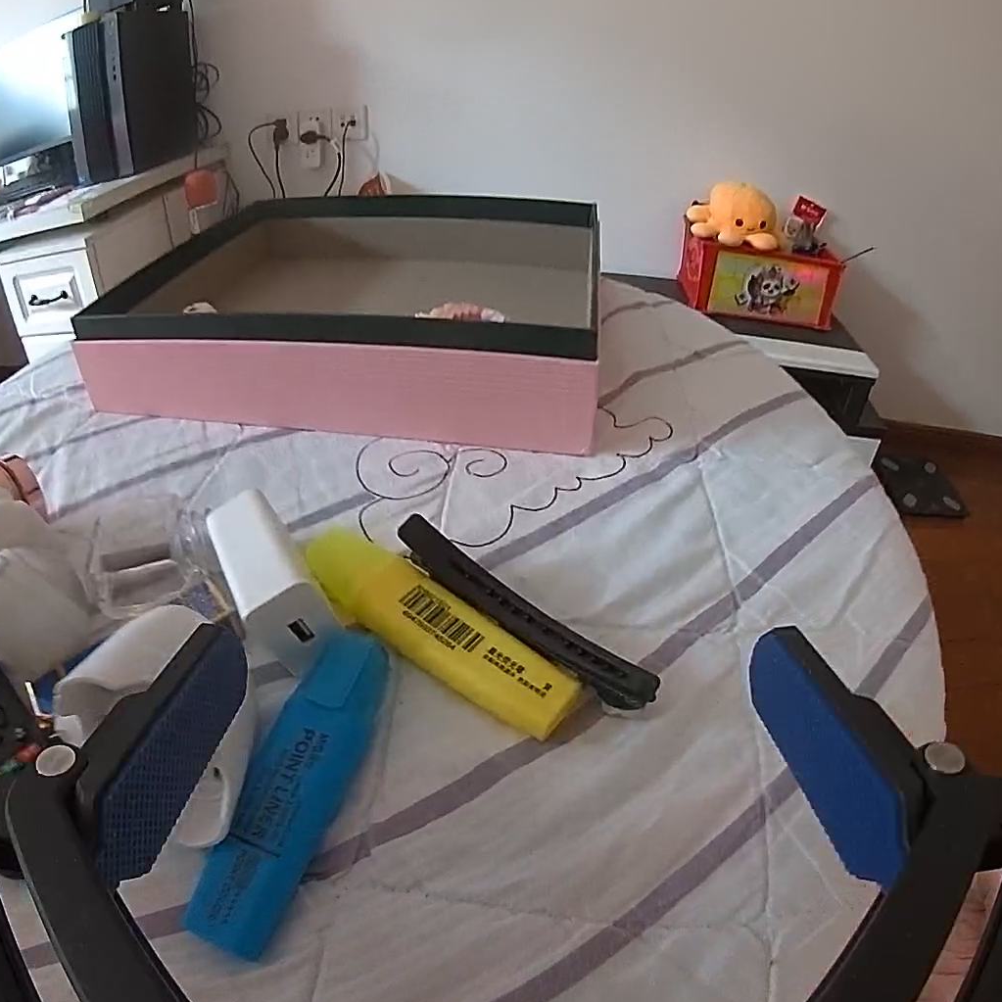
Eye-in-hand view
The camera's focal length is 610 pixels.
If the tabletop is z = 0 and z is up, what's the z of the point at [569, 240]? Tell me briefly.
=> Relative to the tabletop, the height of the point at [569, 240] is 1.1 inches.
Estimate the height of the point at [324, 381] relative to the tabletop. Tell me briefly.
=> Relative to the tabletop, the height of the point at [324, 381] is 1.0 inches.
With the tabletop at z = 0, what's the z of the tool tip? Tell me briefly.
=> The tool tip's height over the tabletop is 2.0 inches.
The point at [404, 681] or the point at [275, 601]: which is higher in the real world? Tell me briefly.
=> Of the point at [404, 681] and the point at [275, 601], the point at [275, 601] is higher.
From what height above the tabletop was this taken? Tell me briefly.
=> The camera is 6.2 inches above the tabletop.
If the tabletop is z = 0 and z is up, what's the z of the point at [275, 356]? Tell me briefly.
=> Measured up from the tabletop, the point at [275, 356] is at 1.5 inches.
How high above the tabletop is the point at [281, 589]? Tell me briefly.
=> Measured up from the tabletop, the point at [281, 589] is at 1.3 inches.
